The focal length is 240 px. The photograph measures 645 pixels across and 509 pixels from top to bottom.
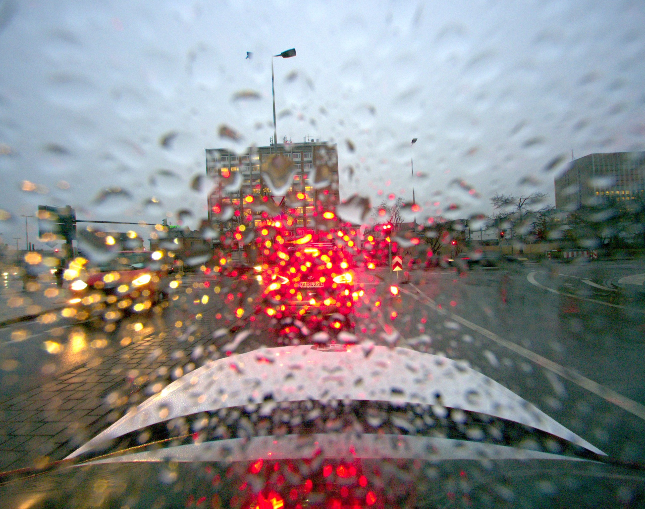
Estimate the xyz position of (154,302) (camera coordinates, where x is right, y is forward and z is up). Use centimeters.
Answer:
(-556, 778, -158)

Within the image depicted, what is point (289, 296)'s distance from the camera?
4.78 meters

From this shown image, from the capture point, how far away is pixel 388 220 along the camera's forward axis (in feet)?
51.0

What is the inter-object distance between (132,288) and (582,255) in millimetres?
32663

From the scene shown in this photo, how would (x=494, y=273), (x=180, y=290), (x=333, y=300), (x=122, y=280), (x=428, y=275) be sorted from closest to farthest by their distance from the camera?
(x=333, y=300) < (x=122, y=280) < (x=180, y=290) < (x=428, y=275) < (x=494, y=273)

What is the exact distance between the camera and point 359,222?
1594cm

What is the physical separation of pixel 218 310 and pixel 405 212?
9.70 metres

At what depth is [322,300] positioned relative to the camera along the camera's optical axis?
476 cm

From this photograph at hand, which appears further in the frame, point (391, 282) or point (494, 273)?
point (494, 273)

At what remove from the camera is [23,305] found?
10333mm

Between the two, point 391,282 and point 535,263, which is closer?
point 391,282

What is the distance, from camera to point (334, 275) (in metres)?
4.92

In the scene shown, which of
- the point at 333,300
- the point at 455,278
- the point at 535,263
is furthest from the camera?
the point at 535,263

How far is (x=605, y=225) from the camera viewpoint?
52.3 meters

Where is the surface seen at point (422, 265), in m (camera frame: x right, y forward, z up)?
(4.80, 12.10, -0.61)

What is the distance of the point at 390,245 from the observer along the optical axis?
12.5m

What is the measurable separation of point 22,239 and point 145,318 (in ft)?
242

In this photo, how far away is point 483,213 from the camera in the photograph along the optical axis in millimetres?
46668

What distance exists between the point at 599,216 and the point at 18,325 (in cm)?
7461

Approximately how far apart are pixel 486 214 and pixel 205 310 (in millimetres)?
53737

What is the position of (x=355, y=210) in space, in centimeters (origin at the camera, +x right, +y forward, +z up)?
(185, 1577, 275)

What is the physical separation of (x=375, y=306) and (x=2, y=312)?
14721 mm

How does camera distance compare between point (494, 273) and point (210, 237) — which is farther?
point (210, 237)
